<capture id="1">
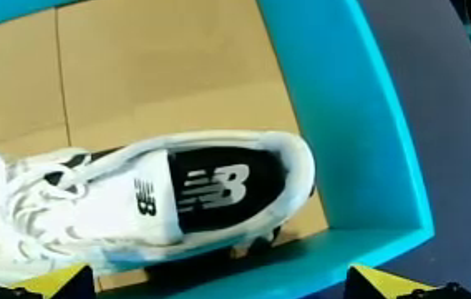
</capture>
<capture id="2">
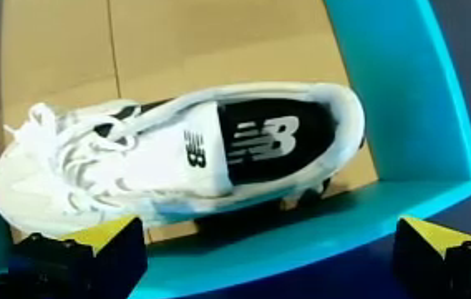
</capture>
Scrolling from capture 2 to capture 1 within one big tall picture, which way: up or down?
up
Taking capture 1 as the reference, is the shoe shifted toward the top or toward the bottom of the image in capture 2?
toward the top
